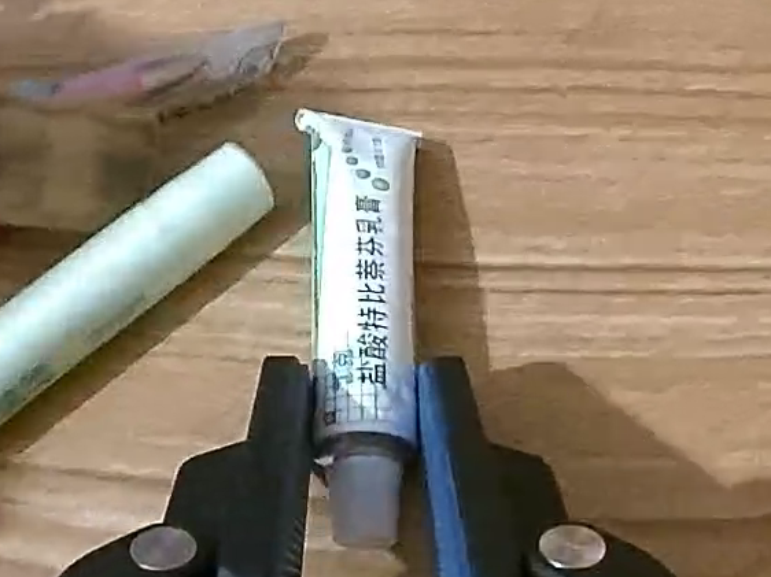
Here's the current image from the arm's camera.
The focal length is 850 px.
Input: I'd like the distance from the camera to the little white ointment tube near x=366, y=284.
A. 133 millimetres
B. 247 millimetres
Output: A.
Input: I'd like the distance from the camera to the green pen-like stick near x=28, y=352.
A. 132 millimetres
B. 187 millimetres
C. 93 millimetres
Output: A.
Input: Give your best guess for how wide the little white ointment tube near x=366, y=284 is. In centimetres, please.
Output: 1.6 centimetres.
